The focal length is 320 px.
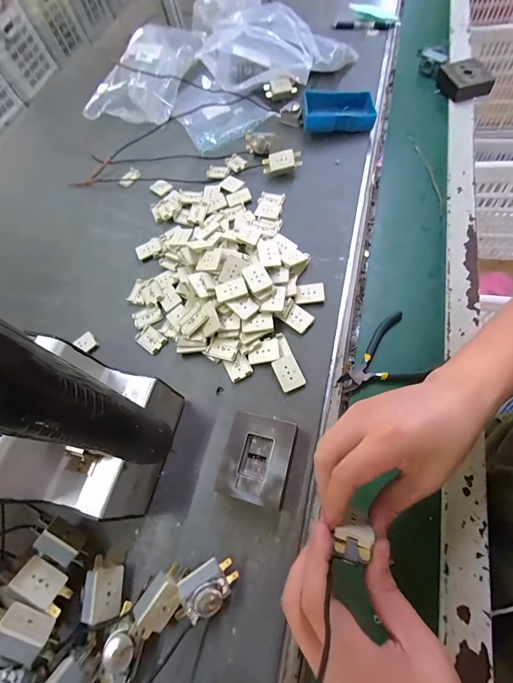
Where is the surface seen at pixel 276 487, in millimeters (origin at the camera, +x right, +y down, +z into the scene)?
(18, 137, 297)

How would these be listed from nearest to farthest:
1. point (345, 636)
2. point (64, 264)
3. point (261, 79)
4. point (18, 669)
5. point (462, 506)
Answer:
point (345, 636) < point (18, 669) < point (462, 506) < point (64, 264) < point (261, 79)

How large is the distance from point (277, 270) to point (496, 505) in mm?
352

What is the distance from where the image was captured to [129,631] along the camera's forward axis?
0.269m

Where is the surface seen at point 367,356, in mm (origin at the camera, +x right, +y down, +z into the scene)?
(136, 19, 387)

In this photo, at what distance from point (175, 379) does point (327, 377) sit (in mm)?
184

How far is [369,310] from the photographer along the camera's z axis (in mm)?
442

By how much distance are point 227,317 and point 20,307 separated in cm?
32.5

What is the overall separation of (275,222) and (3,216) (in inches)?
20.29

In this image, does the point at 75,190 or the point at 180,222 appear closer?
the point at 180,222

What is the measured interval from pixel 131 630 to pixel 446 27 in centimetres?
106.7

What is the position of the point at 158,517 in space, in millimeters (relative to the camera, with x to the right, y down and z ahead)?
(-101, 182, 327)

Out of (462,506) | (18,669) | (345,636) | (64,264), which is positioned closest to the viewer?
(345,636)

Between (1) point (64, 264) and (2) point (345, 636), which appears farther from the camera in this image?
(1) point (64, 264)

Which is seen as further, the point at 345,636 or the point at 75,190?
the point at 75,190

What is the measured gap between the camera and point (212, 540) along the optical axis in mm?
309

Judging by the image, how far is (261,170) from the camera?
19.97 inches

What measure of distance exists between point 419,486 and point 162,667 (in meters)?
0.265

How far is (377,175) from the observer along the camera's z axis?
1.775ft

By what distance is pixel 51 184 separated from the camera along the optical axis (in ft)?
1.978

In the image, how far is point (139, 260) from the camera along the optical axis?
0.482 metres

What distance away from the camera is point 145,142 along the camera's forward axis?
1.925 feet

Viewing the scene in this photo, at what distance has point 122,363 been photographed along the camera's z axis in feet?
1.343
